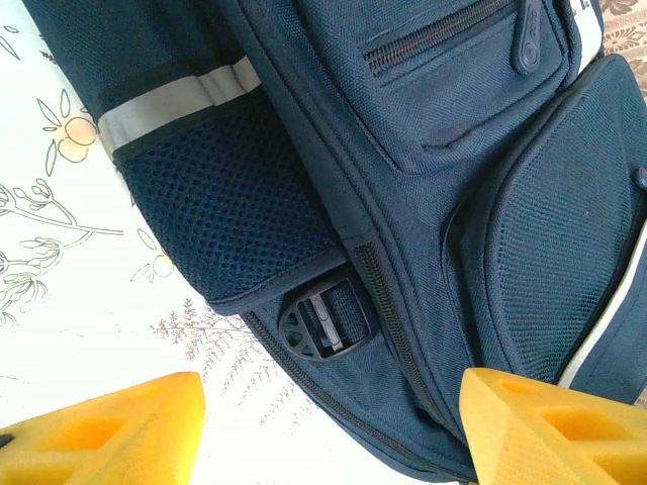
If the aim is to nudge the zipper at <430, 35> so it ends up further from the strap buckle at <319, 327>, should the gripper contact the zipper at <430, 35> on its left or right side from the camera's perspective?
Left
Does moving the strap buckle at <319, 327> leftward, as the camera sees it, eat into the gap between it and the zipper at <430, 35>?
No
